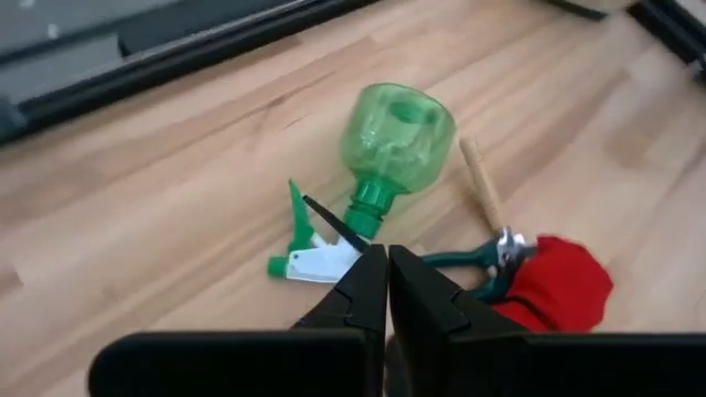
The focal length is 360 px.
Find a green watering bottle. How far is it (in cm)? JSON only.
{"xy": [398, 136], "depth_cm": 26.4}
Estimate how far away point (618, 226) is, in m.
0.374
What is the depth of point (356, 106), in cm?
28.4
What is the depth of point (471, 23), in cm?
45.5
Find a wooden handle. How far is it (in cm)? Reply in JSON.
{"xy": [487, 189], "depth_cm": 33.0}
